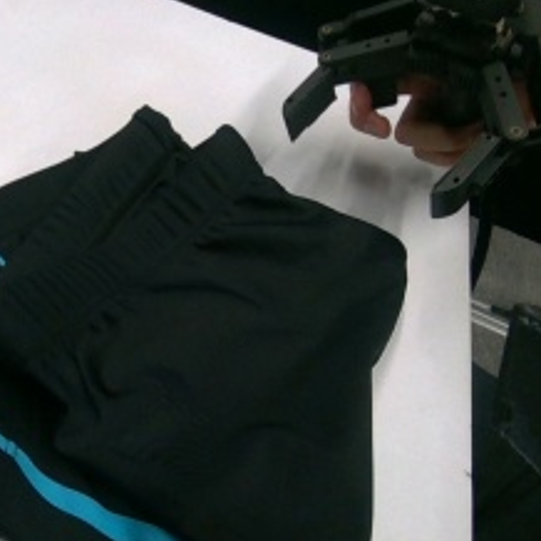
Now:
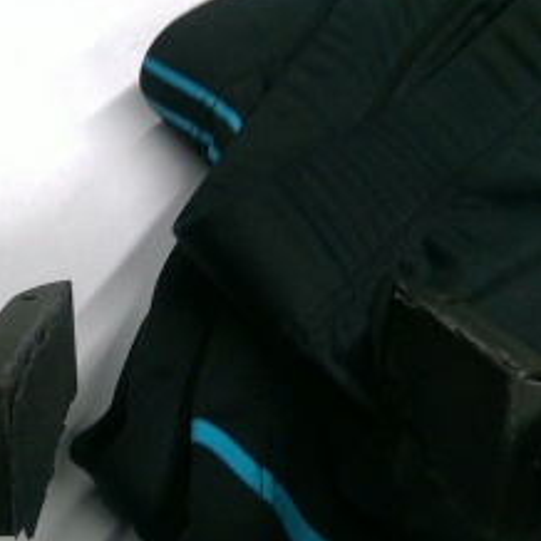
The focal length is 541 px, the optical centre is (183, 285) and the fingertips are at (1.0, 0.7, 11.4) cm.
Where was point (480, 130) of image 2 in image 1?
[153, 253]
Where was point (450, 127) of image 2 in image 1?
[131, 254]
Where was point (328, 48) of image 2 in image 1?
[60, 214]
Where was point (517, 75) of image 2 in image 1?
[175, 222]
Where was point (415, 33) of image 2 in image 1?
[121, 201]
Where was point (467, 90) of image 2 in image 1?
[144, 232]
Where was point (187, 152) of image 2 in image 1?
out of view
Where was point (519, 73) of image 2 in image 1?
[177, 220]
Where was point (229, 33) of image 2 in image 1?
[1, 210]
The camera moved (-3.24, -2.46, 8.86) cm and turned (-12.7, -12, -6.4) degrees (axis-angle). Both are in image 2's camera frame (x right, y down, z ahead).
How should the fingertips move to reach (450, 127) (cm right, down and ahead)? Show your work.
Same point in image 1: (131, 254)
Lens distortion: small
Without the rotation = (131, 254) rotated by (12.7, 12, 6.4) degrees = (256, 130)
Disparity in x = 256 - 450 = -194 px
Pixels from centre = 256 - 183 = 73 px
Depth = (focal length * move right - pixels from centre * move ahead) / disparity = (541 * (-3.24) - 73 * 8.86) / (-194) = (-1752.84 - 646.78) / (-194) = -2399.62 / (-194) = 12.4 cm
Right of the camera = (x - centre x) * depth / focal length = (450 - 183) * 12.4 / 541 = 6.1 cm
Down from the camera = (y - centre y) * depth / focal length = (127 - 285) * 12.4 / 541 = -3.6 cm
From the fingertips = (right, down, depth) - fingertips = (6.1, -3.6, 12.4) - (1.0, 0.7, 11.4) = (5.1, -4.3, 1.0) cm
Between the fingers? no
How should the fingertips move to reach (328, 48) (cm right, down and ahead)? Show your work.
Same point in image 1: (60, 214)
Lens distortion: small
Without the rotation = (60, 214) rotated by (12.7, 12, 6.4) degrees = (188, 82)
Disparity in x = 188 - 328 = -140 px
Pixels from centre = 188 - 183 = 5 px
Depth = (focal length * move right - pixels from centre * move ahead) / disparity = (541 * (-3.24) - 5 * 8.86) / (-140) = (-1752.84 - 44.3) / (-140) = -1797.14 / (-140) = 12.8 cm
Right of the camera = (x - centre x) * depth / focal length = (328 - 183) * 12.8 / 541 = 3.4 cm
Down from the camera = (y - centre y) * depth / focal length = (48 - 285) * 12.8 / 541 = -5.6 cm
From the fingertips = (right, down, depth) - fingertips = (3.4, -5.6, 12.8) - (1.0, 0.7, 11.4) = (2.4, -6.3, 1.4) cm
Between the fingers? no
